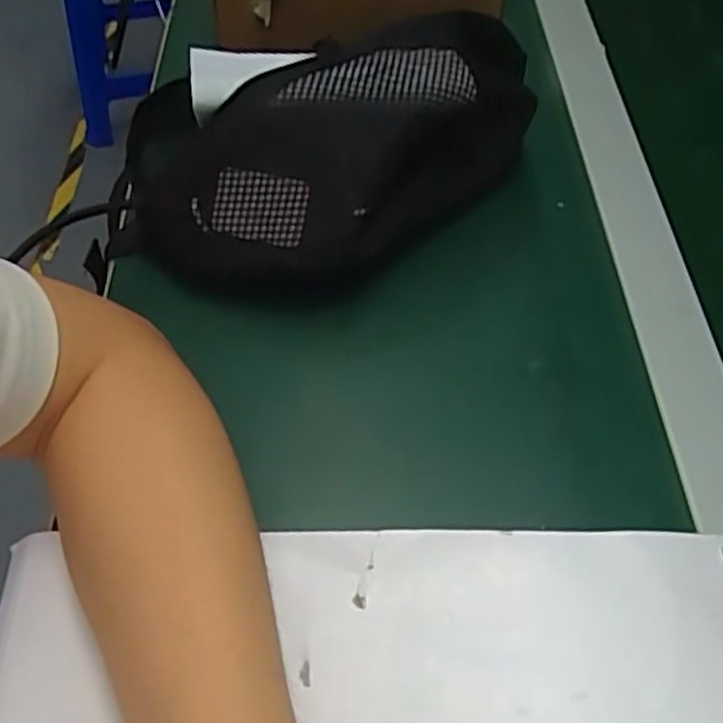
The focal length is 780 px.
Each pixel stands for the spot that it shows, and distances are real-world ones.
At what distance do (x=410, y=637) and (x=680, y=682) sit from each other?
0.351 feet

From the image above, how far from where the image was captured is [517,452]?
49.0 centimetres

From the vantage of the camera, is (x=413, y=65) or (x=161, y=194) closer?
(x=413, y=65)

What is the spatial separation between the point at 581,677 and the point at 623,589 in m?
0.043

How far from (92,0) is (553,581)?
2.282 meters

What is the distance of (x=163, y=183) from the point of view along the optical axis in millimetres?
466

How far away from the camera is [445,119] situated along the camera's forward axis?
439 mm

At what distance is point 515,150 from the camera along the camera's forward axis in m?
0.475

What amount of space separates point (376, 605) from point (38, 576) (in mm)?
153

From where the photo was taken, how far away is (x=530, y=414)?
48.0cm

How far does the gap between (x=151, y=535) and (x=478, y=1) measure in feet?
1.350

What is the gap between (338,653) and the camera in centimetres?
31.6

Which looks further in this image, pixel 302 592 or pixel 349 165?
pixel 349 165

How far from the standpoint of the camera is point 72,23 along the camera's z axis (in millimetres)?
2114

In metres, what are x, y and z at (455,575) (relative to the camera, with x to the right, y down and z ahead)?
(0.040, 0.093, 0.334)

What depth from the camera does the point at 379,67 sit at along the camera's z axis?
42.7 cm

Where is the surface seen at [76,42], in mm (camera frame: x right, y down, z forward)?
(-758, -843, 2062)

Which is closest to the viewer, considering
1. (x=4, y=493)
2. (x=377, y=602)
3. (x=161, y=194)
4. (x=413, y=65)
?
(x=377, y=602)

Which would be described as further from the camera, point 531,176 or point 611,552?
point 531,176

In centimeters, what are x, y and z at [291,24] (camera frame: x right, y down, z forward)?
(-5.5, -25.8, 60.7)

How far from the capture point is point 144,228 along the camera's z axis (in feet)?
1.549

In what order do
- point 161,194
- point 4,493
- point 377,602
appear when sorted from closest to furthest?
point 377,602 < point 161,194 < point 4,493

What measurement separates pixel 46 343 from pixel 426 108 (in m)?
0.245
